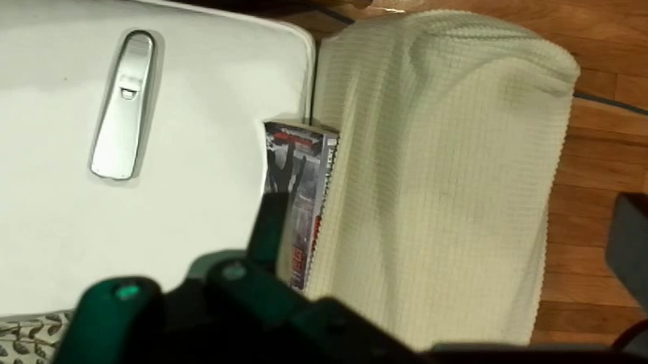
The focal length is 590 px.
> Looking at this photo, what's the depth of point 80,94?
Roughly 67.1 centimetres from the viewpoint.
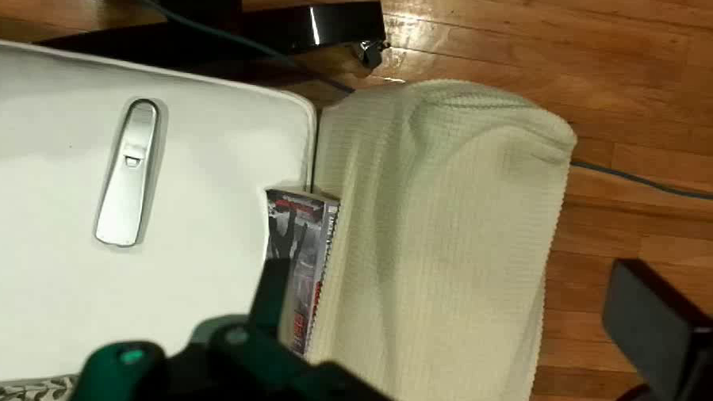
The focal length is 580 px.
> Looking at this photo, what's the depth of point 376,288?
Roughly 60.4 centimetres from the viewpoint.
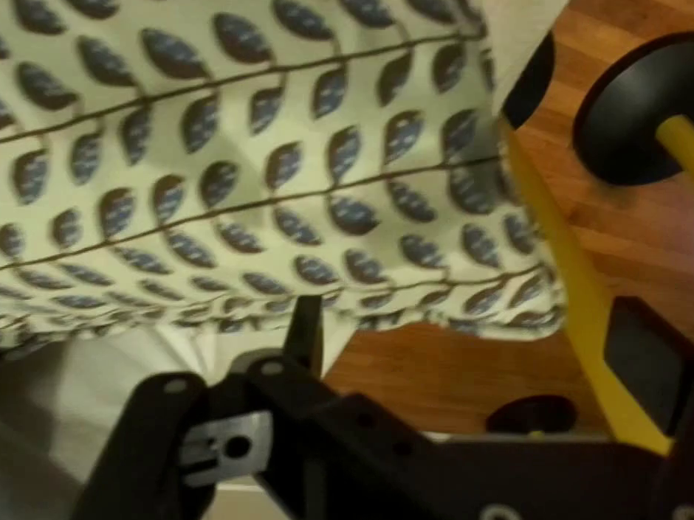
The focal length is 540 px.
> Looking at this photo, what's the depth of point 264,410?
Roughly 11.0 centimetres from the viewpoint.
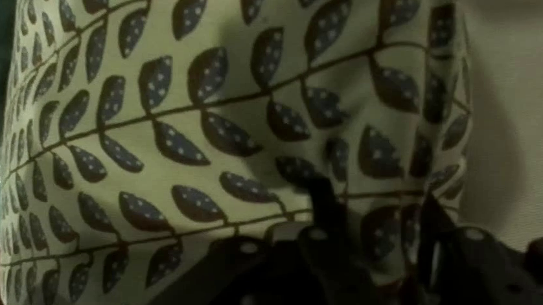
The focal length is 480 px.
> Looking at this photo, what's the depth of the bottom brown pillow at 205,107?
Roughly 15.8 centimetres from the viewpoint.
